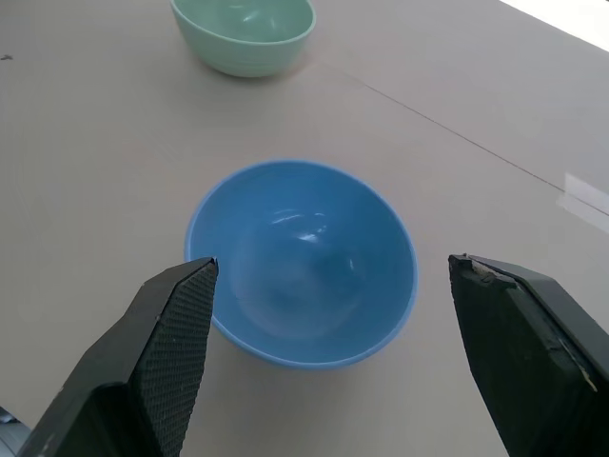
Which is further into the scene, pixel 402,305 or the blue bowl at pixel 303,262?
the blue bowl at pixel 303,262
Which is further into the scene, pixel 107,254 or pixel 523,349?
pixel 107,254
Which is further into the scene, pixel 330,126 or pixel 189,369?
pixel 330,126
